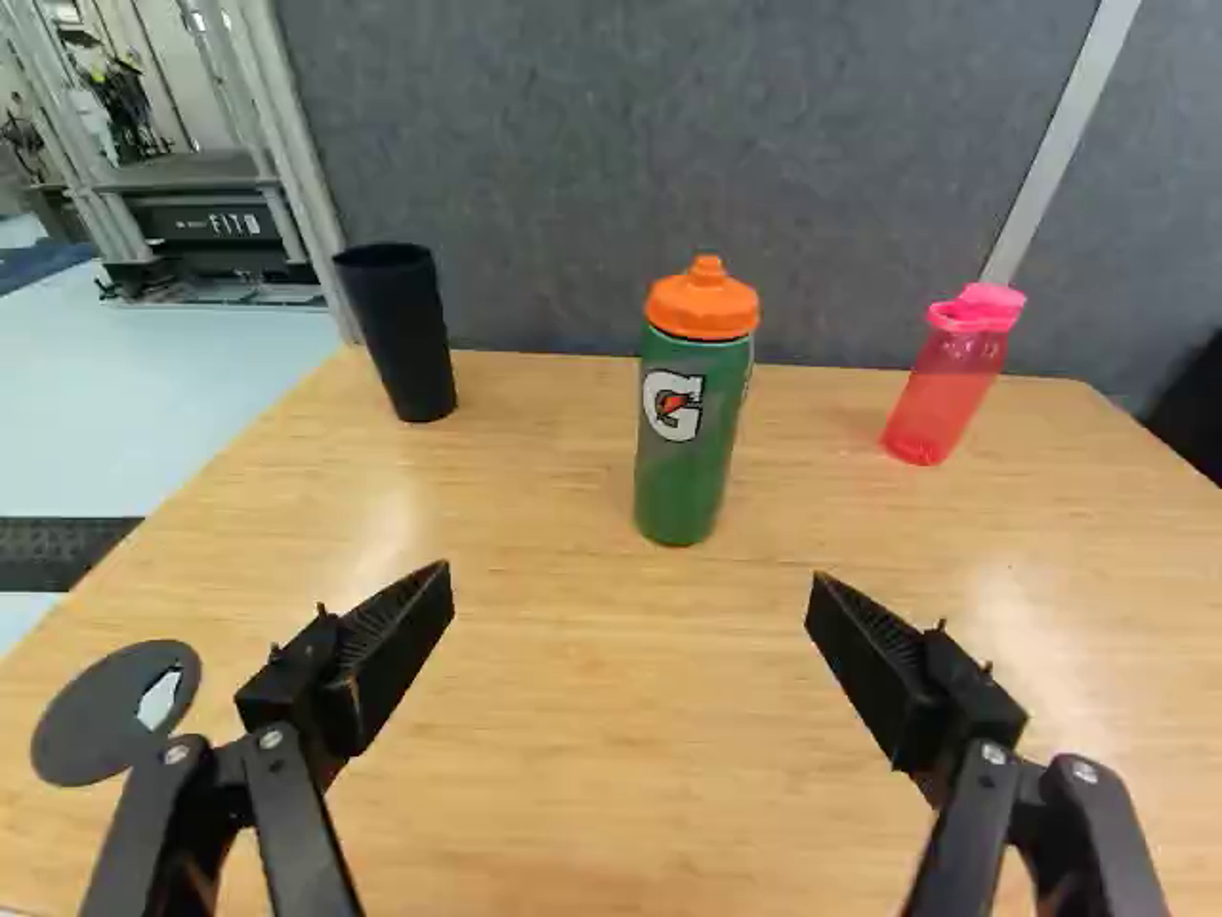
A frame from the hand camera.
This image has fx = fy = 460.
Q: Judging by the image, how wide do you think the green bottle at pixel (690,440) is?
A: 6.7 centimeters
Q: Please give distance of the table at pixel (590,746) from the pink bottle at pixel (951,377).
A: 42.3 centimeters
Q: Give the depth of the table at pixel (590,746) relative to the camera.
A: 26.0 centimeters
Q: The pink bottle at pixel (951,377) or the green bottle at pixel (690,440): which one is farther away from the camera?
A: the pink bottle
